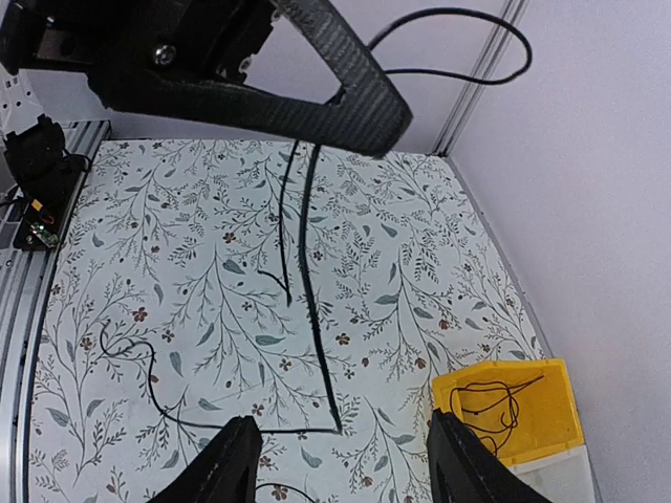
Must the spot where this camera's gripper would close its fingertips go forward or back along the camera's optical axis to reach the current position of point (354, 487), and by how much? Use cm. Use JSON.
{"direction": "forward", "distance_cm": 22.5}

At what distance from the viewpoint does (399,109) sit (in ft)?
0.256

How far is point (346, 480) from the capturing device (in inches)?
12.70

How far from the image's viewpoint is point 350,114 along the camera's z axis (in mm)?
79

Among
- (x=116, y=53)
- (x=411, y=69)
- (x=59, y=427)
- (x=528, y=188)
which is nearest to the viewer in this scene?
(x=116, y=53)

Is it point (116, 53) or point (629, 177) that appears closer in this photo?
point (116, 53)

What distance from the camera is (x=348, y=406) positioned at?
0.377 metres

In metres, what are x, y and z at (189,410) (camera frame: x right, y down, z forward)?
(-0.156, 0.170, 0.329)

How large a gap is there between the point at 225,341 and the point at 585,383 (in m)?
0.529

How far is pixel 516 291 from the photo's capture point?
556 mm

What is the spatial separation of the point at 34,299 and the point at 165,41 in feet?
1.478

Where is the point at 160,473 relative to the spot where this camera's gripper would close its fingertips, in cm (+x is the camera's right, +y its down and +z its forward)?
(-17.7, 17.2, 18.6)

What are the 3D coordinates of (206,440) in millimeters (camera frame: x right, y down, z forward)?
(-134, 197, 314)

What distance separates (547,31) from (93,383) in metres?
0.844

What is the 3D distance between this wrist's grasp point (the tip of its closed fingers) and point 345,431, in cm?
30.3

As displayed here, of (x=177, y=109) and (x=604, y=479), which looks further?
(x=604, y=479)

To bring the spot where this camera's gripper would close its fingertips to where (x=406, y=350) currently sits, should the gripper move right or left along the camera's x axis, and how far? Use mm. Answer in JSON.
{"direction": "right", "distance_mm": 87}

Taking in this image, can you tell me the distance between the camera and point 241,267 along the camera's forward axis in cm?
45.6

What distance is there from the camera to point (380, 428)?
36.8 cm

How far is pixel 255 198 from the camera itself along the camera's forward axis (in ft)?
1.763

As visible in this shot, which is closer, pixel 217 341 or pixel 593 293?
pixel 217 341

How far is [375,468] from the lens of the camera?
0.337 metres

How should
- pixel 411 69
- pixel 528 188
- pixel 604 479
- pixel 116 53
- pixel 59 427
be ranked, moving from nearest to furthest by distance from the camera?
pixel 116 53 < pixel 59 427 < pixel 604 479 < pixel 528 188 < pixel 411 69

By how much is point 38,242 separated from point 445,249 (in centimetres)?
62.2

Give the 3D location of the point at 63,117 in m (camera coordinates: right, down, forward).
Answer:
(-0.552, -0.265, 0.542)

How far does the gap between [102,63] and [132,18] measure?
0.015m

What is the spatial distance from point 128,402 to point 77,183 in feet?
1.206
